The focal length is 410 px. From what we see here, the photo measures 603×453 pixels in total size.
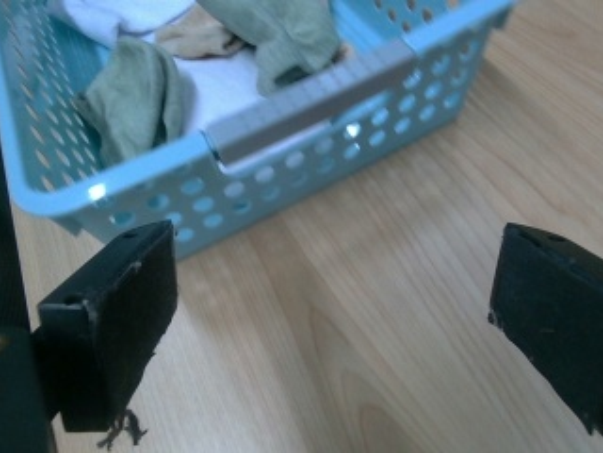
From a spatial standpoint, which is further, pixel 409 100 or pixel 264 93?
pixel 264 93

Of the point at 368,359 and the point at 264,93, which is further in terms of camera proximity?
the point at 264,93

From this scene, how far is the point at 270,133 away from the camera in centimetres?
14.0

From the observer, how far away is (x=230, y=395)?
0.173 m

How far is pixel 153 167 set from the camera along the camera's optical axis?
0.132 m

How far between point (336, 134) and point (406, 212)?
5.6 centimetres

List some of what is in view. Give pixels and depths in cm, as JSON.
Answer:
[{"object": "basket", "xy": [206, 178], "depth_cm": 16.1}]

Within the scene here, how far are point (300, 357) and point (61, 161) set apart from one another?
0.134 m

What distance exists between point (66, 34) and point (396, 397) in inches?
13.05

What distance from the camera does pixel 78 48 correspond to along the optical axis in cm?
29.7

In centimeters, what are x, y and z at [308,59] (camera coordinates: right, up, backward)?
(0.4, 9.4, -23.0)

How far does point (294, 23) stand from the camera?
23.8 cm

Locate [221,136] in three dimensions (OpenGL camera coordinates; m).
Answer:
(-0.027, 0.030, -0.135)

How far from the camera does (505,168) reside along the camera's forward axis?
0.700ft

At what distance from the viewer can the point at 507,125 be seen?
22.7 centimetres

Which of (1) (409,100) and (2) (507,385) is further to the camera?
(1) (409,100)

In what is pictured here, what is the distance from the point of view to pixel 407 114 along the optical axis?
0.649 feet
